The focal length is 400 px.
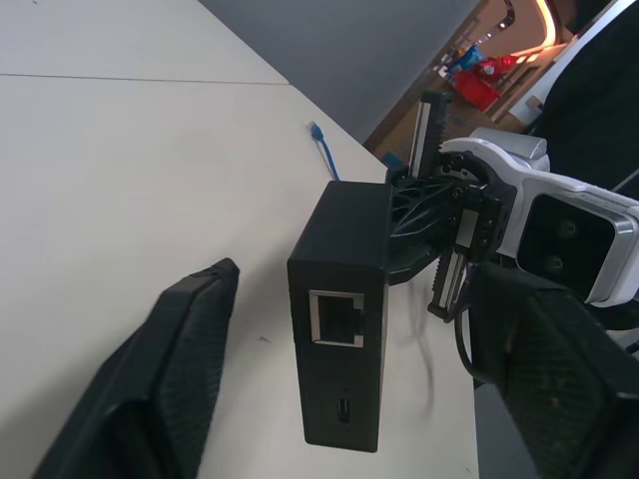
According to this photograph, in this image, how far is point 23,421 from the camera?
130 millimetres

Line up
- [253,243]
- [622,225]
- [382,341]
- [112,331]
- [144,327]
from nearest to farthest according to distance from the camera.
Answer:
[144,327]
[382,341]
[622,225]
[112,331]
[253,243]

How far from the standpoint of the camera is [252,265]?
258mm

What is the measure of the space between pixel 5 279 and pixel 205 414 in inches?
5.21

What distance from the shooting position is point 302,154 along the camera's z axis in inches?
17.50

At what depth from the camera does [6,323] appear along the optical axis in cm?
14.6

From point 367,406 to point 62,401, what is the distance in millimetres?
114

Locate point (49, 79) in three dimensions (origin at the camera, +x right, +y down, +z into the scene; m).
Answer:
(-0.182, -0.110, 0.262)

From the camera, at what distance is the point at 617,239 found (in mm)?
139

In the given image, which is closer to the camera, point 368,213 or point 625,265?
point 368,213

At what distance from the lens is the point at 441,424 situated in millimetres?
266

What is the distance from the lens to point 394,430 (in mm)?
236

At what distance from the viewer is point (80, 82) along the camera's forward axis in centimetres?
28.0

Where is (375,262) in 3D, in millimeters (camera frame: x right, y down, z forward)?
(12, 5, 86)

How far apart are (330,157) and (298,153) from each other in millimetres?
44

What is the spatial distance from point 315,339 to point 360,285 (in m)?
0.018

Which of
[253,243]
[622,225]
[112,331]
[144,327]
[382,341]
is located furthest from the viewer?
[253,243]

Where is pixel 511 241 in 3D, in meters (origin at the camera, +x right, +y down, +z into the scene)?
(0.085, 0.000, 0.173)

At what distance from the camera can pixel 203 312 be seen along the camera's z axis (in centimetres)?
7.7

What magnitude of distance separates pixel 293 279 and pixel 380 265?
0.020m

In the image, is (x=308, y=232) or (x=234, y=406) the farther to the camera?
(x=234, y=406)

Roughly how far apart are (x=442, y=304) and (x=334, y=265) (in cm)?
13.4

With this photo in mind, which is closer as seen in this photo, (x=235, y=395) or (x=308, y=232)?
(x=308, y=232)
